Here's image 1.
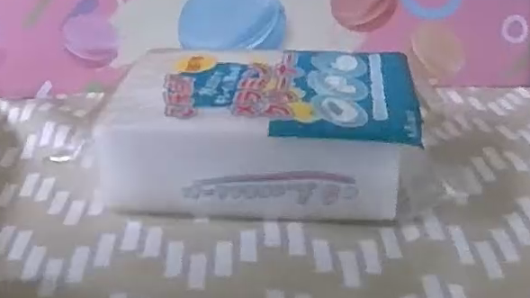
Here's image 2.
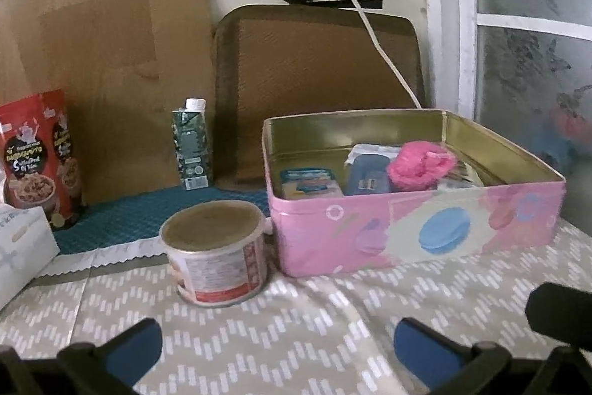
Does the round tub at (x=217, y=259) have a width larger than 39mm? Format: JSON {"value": true}
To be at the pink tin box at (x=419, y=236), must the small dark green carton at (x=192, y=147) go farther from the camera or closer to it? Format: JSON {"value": "closer"}
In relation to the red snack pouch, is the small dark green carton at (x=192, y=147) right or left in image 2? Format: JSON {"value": "right"}
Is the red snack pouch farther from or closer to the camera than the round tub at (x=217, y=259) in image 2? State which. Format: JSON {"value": "farther"}
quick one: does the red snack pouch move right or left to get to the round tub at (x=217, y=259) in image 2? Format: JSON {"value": "right"}
